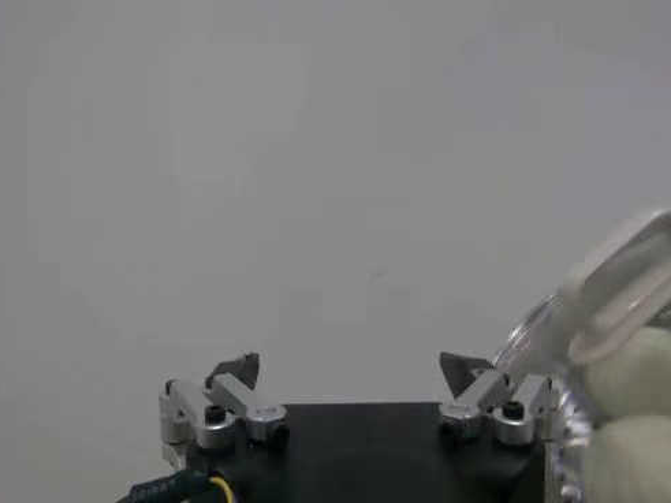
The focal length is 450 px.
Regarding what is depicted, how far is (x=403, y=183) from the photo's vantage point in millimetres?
560

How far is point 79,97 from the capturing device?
0.534 m

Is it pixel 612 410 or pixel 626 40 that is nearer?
pixel 612 410

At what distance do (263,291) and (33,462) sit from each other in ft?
1.166

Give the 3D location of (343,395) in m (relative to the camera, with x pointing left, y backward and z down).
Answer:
(-0.010, -0.557, 0.179)

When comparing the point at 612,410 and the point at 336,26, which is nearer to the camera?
the point at 612,410

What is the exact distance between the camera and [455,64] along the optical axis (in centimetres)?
56.1

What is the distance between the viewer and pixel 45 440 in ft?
1.777

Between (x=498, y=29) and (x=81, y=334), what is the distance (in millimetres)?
640

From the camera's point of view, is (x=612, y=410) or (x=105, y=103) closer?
(x=612, y=410)

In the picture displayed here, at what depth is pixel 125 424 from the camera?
546 mm

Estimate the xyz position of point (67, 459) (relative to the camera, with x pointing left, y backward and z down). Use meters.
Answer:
(0.333, -0.543, 0.259)

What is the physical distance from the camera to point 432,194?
56.2cm

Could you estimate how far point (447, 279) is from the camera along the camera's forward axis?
1.849 ft

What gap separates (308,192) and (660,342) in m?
0.379

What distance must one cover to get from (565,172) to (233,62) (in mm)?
436

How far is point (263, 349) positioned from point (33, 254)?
303mm

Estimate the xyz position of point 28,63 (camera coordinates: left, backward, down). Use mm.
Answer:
(370, -529, -225)

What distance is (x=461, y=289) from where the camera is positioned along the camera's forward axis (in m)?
0.564

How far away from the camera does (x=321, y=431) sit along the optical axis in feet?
0.519

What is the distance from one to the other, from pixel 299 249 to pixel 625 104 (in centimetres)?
45.2
